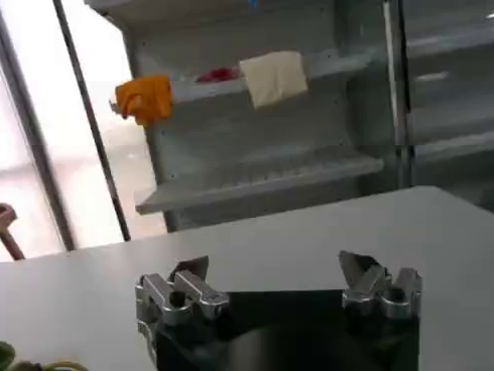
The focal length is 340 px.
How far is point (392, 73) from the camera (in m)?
1.022
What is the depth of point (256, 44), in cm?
147.0
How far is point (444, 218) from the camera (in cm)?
50.7
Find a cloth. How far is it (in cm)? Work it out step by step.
Pixel: (271, 71)
Opposite edges: (247, 85), (302, 70)
Size in pixels = sqrt((302 - 247)**2 + (85 - 70)**2) = 57 px
Physical size ~ 19.3 cm
Distance = focal length * physical size / size in pixels = 340 * 19.3 / 57 = 115.1 cm
